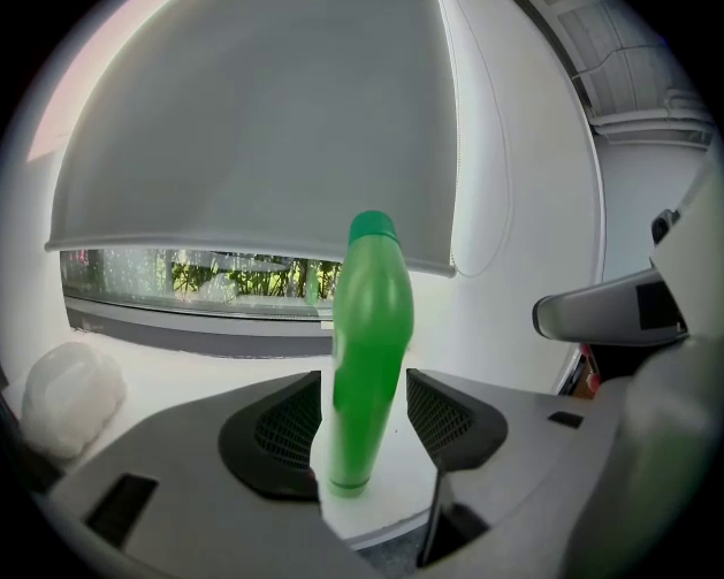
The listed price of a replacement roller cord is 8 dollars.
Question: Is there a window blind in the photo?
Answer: Yes, there is.

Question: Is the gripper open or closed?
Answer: It is open.

Question: depth of the spot at pixel x=496, y=295
In millimetres, please.
Answer: Approx. 206 mm.

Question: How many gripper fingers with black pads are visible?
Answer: Two fingers.

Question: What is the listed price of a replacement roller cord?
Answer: The listed price is 8 dollars.

